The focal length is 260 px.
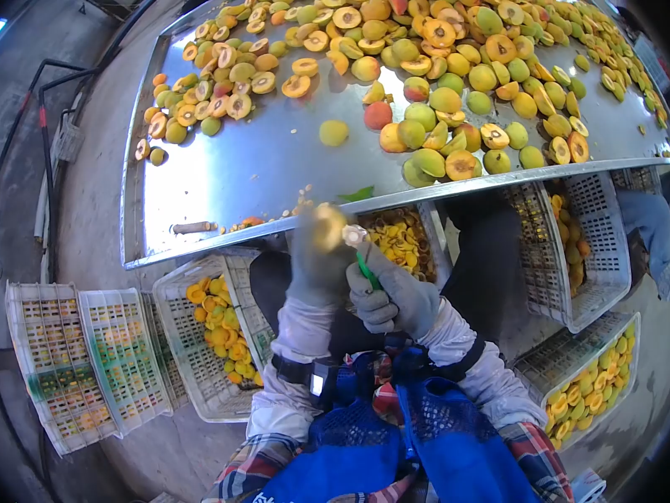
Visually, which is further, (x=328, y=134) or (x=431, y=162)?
(x=328, y=134)

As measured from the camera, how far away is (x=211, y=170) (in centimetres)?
54.3

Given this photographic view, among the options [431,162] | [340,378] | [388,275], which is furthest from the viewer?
[340,378]

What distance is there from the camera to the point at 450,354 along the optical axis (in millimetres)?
293

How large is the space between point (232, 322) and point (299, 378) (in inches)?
23.96

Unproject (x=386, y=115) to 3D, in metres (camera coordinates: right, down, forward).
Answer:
(0.105, -0.265, 0.445)

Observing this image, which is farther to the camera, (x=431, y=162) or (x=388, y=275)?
(x=431, y=162)

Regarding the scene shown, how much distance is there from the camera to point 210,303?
0.817m

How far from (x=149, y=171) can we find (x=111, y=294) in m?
0.435

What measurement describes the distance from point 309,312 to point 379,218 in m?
0.414

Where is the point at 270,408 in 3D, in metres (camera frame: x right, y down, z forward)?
(-0.084, 0.213, 0.294)

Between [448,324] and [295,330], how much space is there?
7.91 inches

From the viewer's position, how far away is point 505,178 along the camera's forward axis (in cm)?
35.8

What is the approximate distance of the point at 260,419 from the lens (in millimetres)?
274

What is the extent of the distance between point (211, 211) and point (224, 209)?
0.040 meters

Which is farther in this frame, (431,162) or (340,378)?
(340,378)

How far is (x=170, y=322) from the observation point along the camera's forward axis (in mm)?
721

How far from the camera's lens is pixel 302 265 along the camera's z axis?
0.342 metres

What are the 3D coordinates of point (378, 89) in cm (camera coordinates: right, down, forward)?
(9.0, -31.9, 43.0)

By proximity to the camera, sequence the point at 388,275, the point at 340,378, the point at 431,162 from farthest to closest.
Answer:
1. the point at 340,378
2. the point at 431,162
3. the point at 388,275

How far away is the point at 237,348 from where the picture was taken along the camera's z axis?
86.8cm

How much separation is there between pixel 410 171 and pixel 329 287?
245mm

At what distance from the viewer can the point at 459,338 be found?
29.4 cm
